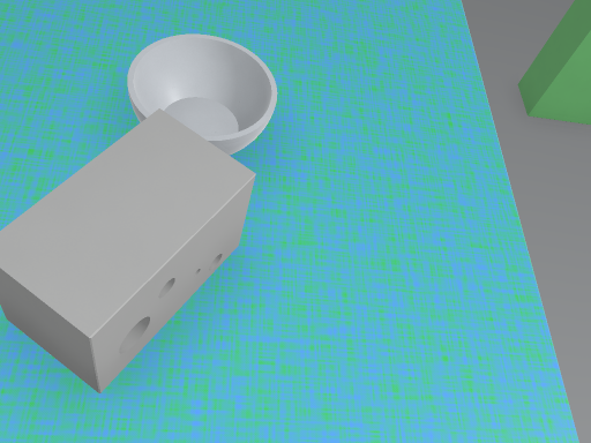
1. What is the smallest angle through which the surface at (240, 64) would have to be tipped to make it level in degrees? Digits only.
77
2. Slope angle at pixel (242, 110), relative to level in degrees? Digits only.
54
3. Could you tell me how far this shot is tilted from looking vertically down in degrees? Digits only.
36
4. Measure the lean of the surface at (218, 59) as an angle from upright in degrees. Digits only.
17
